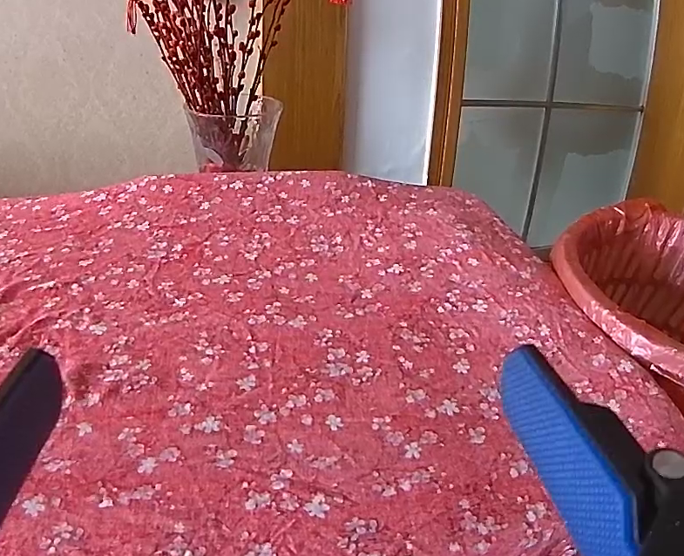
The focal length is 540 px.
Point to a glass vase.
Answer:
(233, 135)

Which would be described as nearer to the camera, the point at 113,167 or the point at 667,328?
the point at 667,328

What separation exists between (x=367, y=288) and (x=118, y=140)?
770 millimetres

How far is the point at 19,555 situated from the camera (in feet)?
0.605

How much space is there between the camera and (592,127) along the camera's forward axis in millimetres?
1611

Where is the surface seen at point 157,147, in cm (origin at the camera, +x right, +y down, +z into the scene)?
(-36.3, -25.3, 99.0)

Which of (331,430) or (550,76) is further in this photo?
(550,76)

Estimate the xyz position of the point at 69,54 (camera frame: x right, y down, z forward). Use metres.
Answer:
(-0.506, -0.410, 0.843)

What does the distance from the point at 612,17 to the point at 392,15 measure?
94.6 centimetres

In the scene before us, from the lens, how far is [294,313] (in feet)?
1.210

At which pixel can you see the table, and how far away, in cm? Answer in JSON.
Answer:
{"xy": [200, 335], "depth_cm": 33.8}

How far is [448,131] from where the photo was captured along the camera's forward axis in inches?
43.81

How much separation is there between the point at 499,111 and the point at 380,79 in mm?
606

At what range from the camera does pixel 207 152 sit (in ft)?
2.292

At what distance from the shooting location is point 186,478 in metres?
0.243

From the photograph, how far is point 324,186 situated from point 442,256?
0.501 feet

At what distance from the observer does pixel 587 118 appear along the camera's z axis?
1585 mm

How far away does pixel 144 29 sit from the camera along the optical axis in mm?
859

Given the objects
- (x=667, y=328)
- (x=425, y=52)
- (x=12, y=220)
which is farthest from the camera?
(x=425, y=52)
